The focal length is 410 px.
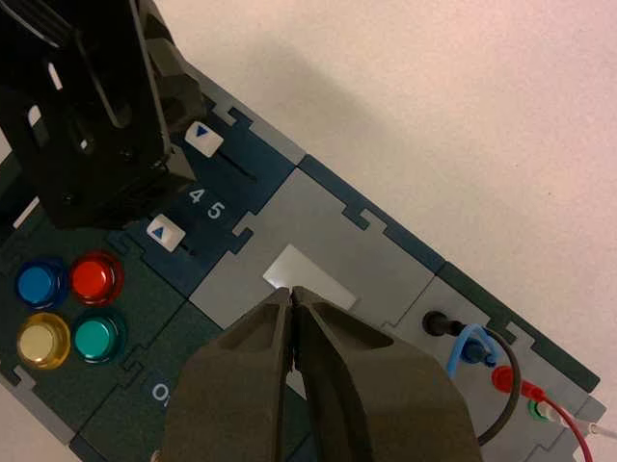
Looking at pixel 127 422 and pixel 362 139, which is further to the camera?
pixel 362 139

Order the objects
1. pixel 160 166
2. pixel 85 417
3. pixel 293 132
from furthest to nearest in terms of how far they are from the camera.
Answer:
pixel 293 132 > pixel 85 417 > pixel 160 166

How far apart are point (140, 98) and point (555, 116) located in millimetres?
329

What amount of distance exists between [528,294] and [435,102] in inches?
6.37

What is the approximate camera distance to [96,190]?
0.388ft

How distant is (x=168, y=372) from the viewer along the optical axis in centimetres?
22.4

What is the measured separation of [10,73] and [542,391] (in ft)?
0.893

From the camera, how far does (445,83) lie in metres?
0.337

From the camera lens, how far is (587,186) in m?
0.330

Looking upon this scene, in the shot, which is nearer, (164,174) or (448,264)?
(164,174)

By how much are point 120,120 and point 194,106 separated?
0.084 m

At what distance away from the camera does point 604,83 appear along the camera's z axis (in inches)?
13.39

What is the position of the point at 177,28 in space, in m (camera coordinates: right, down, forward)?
(-0.111, -0.173, 0.338)

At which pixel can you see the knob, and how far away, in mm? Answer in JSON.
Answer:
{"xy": [204, 135], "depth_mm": 239}

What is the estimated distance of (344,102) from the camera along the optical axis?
0.334 meters

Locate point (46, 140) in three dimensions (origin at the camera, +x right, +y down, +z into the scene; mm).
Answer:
(-88, -31, 129)

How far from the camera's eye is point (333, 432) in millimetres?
103

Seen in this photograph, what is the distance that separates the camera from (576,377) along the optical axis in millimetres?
229
